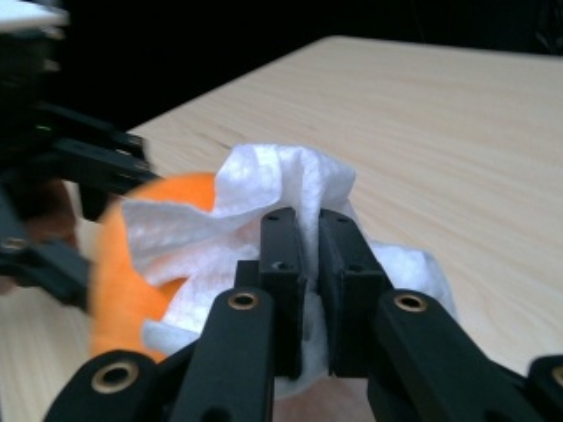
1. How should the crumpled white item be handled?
Grip it gently and avoid pulling hard, since it looks thin and could tear.
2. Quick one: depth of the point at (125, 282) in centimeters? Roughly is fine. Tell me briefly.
Approximately 11 centimeters.
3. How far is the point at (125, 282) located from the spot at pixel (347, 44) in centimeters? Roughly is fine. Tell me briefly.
61 centimeters or so.
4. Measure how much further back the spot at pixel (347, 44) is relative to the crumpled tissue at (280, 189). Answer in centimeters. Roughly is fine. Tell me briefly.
I'd say 51 centimeters.
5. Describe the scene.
A black gripper in the foreground holds a crumpled white tissue or cloth above a light wood-grain tabletop. Behind it is a blurry, smooth orange object with a curved edge, and another black gripper is at the left. The background beyond the table is dark.
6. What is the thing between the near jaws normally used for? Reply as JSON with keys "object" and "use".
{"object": "white tissue or wipe", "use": "wiping or cleaning"}
